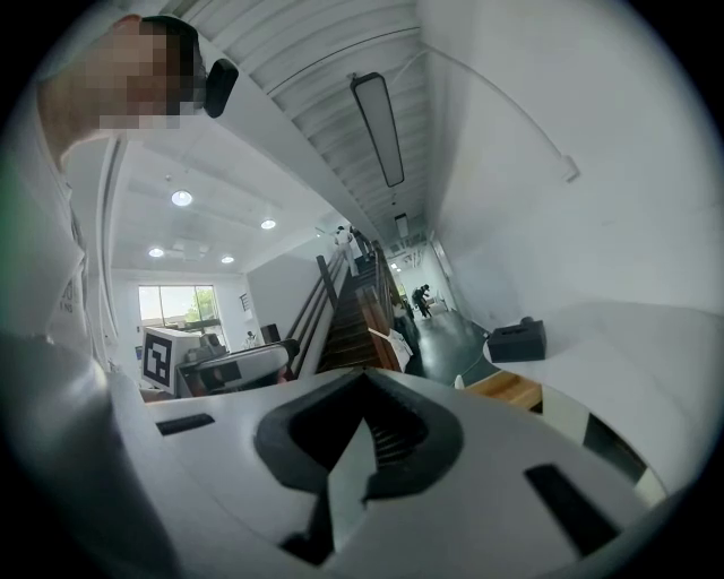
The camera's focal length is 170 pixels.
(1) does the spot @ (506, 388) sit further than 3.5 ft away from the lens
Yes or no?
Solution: no
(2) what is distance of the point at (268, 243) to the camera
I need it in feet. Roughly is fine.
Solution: approximately 22 ft
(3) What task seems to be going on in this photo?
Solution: Someone seems to be moving or setting up a gripper indoors, but the exact task isn't clear.
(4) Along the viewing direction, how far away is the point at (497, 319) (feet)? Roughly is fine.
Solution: approximately 6 ft
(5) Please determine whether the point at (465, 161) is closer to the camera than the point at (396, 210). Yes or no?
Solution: yes
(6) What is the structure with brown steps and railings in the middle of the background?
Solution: A staircase
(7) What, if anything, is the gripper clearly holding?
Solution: Nothing that can be clearly seen
